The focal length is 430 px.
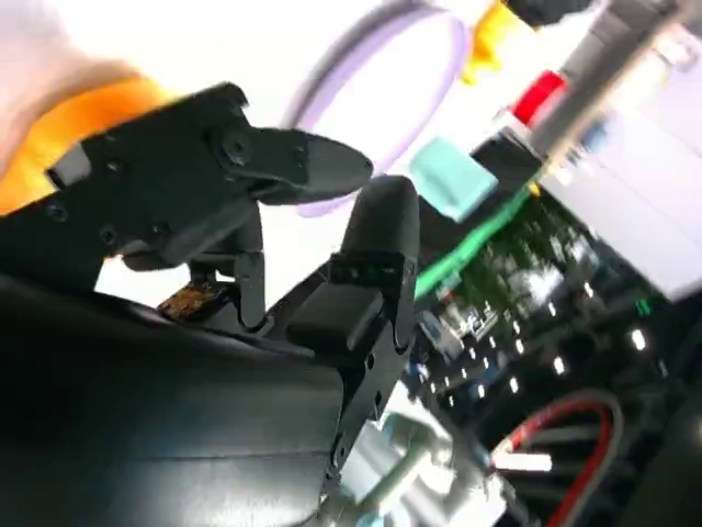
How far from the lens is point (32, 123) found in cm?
16.1

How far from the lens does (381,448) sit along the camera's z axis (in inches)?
55.62

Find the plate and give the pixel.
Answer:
(384,77)

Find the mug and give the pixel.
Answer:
(450, 181)

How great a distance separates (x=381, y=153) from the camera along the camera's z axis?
0.428m

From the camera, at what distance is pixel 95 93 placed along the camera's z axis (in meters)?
0.163

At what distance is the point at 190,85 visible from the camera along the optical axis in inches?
7.89

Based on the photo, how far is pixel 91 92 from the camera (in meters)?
0.164

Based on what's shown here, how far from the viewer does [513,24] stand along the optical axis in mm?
377
